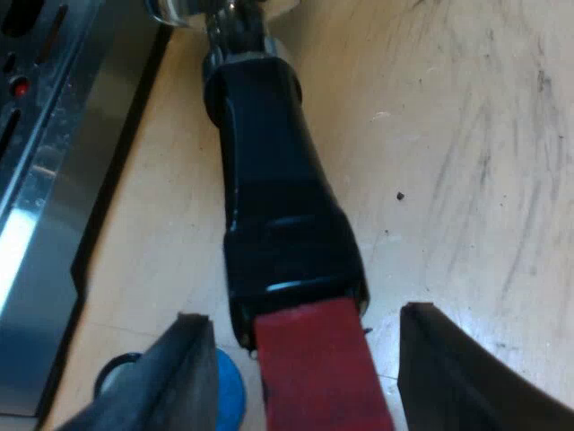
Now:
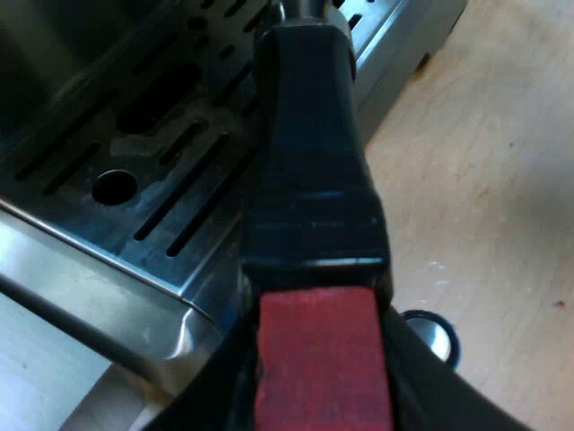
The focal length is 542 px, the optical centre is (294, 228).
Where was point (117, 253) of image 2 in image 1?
out of view
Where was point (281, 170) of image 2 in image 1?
moved
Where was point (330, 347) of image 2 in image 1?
moved
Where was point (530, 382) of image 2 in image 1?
hidden
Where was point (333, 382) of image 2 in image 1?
moved
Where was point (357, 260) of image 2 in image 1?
moved
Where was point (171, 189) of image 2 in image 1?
out of view
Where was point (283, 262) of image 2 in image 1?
moved
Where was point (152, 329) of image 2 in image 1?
out of view
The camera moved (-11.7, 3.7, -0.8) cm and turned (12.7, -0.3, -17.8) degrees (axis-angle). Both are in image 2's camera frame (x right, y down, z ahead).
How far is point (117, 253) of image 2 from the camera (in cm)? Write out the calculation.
In image 1: out of view, so can't triangulate
Estimated depth ≈ 21.2 cm
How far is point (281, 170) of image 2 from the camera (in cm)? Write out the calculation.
In image 1: it moved, so can't triangulate
Estimated depth ≈ 10.7 cm
